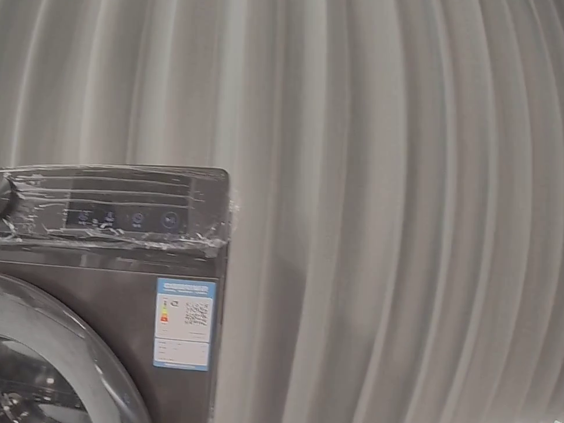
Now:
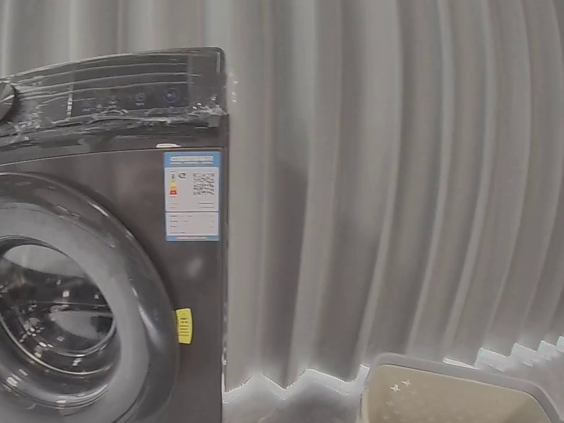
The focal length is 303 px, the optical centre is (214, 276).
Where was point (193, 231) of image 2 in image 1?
[181, 359]
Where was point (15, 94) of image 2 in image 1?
[12, 190]
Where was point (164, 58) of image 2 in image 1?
[166, 178]
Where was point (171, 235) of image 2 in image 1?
[158, 361]
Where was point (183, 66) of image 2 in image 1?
[185, 188]
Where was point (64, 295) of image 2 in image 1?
[47, 391]
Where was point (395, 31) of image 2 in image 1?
[402, 129]
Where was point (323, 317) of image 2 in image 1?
[313, 413]
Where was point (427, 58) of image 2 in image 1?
[432, 156]
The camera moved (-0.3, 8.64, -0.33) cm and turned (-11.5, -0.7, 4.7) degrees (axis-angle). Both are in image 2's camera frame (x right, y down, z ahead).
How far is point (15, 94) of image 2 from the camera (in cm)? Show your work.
Same point in image 1: (12, 190)
Lens distortion: too large to triangulate
Estimated depth ≈ 31.2 cm
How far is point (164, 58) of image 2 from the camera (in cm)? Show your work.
Same point in image 1: (166, 178)
Lens distortion: too large to triangulate
Estimated depth ≈ 30.8 cm
